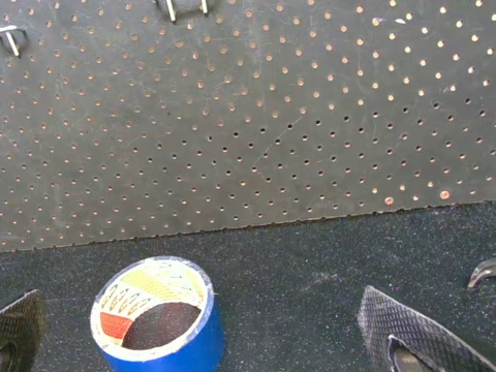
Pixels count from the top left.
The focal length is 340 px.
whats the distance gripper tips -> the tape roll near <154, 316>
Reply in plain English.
The separation between the fingertips and the tape roll near <154, 316> measures 0.207 m.
